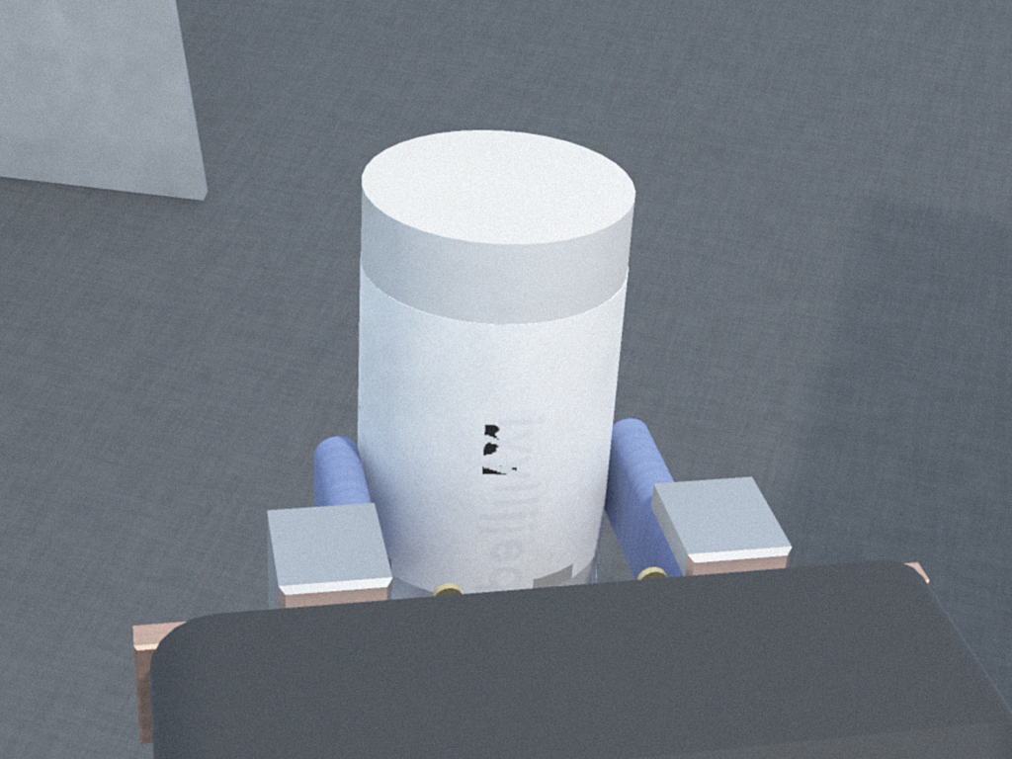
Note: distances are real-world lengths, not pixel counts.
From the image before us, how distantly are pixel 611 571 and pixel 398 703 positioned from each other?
3.787 ft

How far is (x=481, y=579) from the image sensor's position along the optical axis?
32.5 centimetres

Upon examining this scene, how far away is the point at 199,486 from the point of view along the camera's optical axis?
1464 mm

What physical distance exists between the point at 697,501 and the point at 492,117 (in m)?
1.513

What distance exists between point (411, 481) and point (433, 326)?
3.3 centimetres

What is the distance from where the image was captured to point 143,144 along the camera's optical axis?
167.0 cm

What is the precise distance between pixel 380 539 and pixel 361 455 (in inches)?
1.44

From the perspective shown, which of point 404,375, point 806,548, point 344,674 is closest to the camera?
point 344,674

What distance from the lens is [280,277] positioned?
5.370 feet

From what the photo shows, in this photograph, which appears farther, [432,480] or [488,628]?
[432,480]

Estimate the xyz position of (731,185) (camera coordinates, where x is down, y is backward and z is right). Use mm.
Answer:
(-188, -1721, 218)

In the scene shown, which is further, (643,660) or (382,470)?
(382,470)

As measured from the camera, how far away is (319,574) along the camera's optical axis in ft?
0.945

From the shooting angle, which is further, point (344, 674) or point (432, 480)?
point (432, 480)

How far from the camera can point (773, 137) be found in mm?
1771

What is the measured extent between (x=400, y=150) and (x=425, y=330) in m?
0.039

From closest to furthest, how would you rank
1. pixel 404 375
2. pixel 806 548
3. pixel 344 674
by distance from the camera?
pixel 344 674, pixel 404 375, pixel 806 548

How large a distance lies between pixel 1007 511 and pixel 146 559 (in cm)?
69.1

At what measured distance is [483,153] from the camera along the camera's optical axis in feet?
1.058

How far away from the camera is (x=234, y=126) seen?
1790 mm

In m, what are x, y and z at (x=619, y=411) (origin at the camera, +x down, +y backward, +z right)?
(0.027, -1.518, 0.096)

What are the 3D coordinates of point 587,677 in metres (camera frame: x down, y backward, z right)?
(0.044, -0.262, 0.012)

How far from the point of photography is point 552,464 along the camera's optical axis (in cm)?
31.6
